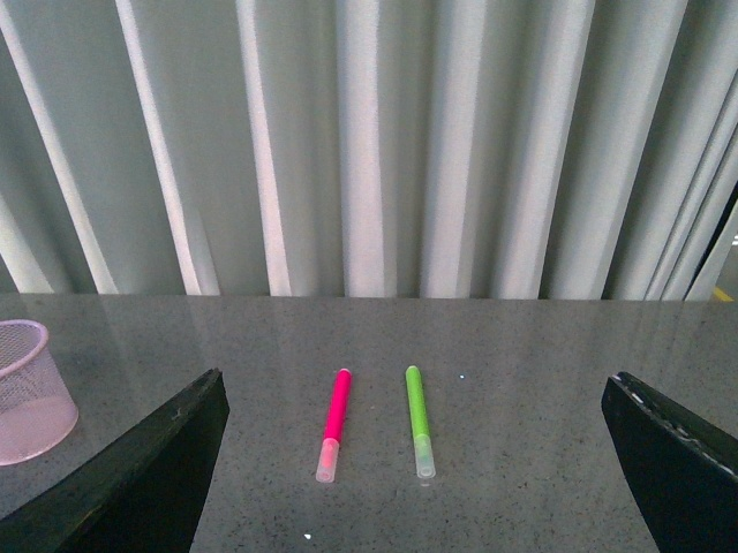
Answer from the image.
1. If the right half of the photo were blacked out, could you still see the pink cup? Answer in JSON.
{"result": "yes"}
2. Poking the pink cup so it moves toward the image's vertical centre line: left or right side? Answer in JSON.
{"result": "left"}
